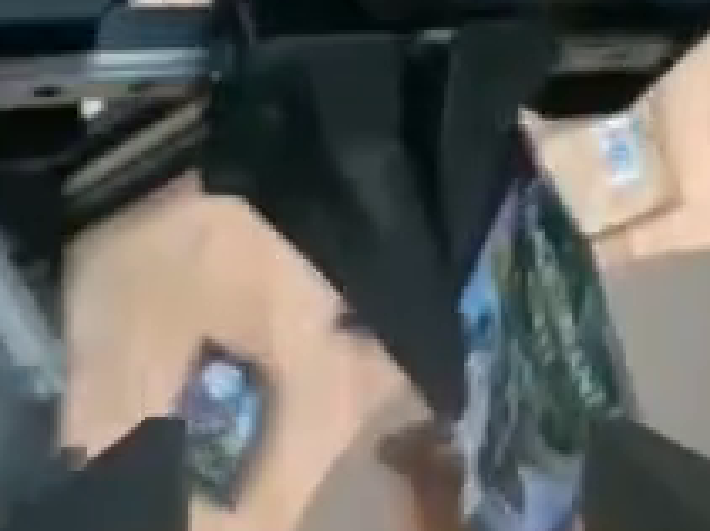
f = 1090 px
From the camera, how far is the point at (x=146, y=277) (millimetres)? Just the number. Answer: 633
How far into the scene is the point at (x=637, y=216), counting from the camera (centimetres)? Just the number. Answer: 46.2
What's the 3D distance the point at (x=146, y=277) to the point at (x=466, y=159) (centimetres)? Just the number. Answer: 43.2
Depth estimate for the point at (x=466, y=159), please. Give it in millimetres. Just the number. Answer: 227
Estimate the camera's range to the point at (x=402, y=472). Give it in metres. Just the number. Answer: 0.415
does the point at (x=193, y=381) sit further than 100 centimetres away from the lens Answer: no
